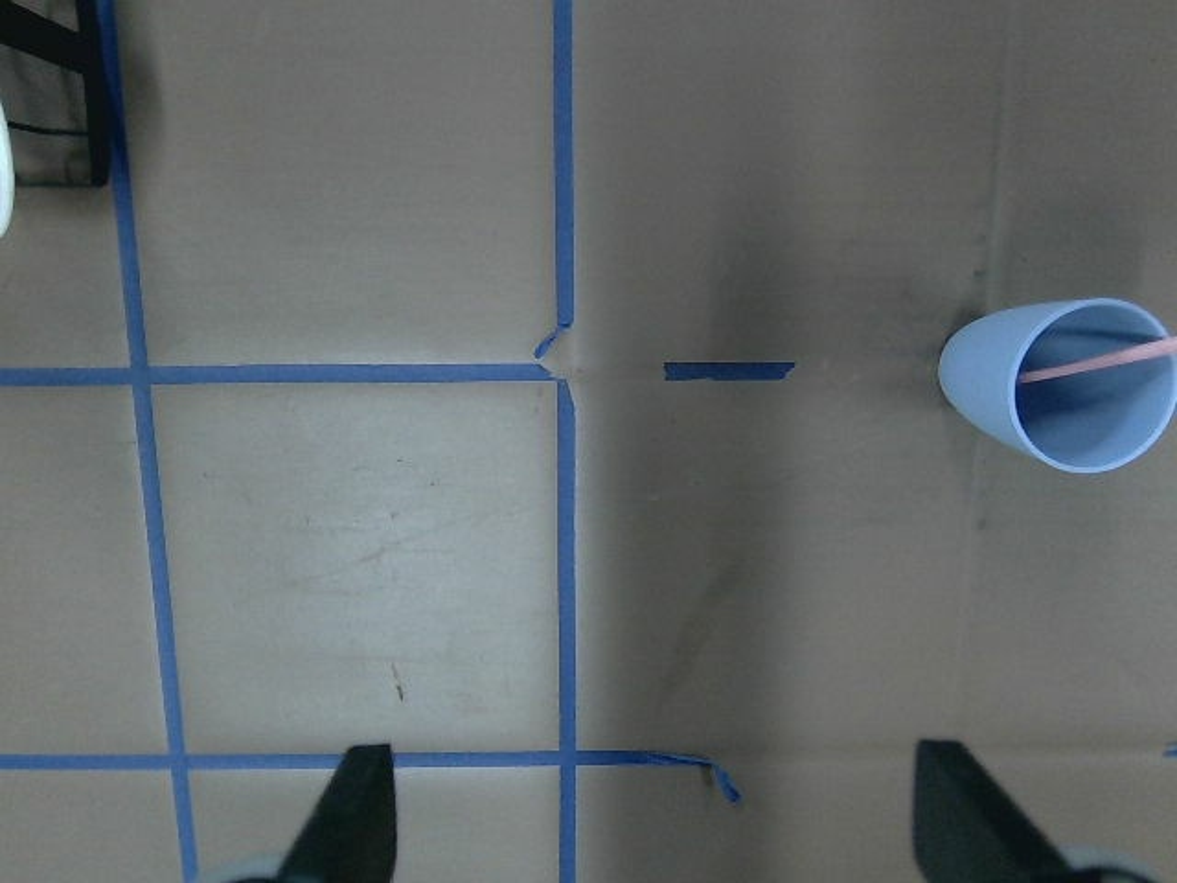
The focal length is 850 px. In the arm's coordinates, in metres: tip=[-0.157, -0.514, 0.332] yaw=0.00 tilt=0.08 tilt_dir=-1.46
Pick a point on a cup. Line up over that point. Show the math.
Cup: pixel (1093, 422)
Going straight down, the gripper lands at: (609, 439)
Error right in the image ~ 0.242 m
Error up in the image ~ 0.017 m
Image right, in the arm's axes = (cos(yaw), sin(yaw)) = (cos(0.00), sin(0.00)) = (1.000, 0.000)
Image up, in the arm's axes = (-sin(yaw), cos(yaw)) = (0.000, 1.000)
Move = error right * image right + error up * image up = 0.242 * (1.000, 0.000) + 0.017 * (0.000, 1.000) = (0.242, 0.017) m
Target = tip + move = (-0.157, -0.514) + (0.242, 0.017) = (0.085, -0.497) m
Distance to move = sqrt(0.242**2 + 0.017**2) = 0.243 m
Lined up before moving (within 0.02 m)? 0.243 >= 0.02, so no
